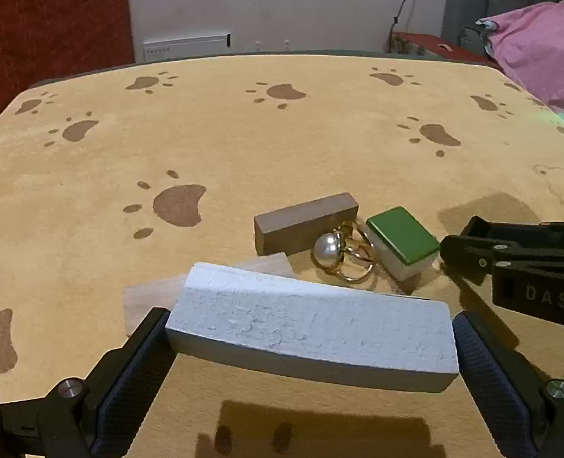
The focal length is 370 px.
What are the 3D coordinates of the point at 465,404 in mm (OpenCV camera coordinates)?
(87, 87, 147)

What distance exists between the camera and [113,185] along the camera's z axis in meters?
0.259

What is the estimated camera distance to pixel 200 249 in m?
0.218

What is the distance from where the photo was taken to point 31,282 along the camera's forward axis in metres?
0.191

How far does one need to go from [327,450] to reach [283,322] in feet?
0.252

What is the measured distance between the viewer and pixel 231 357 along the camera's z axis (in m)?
0.105

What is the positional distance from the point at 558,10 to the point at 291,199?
73.78 inches

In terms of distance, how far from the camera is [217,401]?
0.152 metres

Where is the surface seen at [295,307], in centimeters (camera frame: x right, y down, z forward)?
(0.4, 2.4, 11.0)

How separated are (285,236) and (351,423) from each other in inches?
4.06

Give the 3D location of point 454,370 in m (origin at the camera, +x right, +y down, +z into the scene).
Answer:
(0.050, 0.043, 0.094)

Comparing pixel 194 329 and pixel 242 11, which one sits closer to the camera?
pixel 194 329

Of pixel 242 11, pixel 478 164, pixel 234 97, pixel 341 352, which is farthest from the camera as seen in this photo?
pixel 242 11

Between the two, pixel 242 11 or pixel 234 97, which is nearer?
pixel 234 97

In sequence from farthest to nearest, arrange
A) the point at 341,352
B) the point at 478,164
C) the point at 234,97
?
the point at 234,97
the point at 478,164
the point at 341,352

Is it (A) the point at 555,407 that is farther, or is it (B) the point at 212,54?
(B) the point at 212,54

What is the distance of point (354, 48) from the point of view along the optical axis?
1625mm

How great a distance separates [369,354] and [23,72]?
647 mm

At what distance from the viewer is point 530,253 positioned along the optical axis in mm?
138

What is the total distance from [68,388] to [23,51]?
0.629 m

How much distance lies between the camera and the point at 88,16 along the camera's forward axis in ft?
2.522

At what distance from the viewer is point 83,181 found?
0.861 ft

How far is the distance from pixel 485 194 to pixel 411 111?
140mm
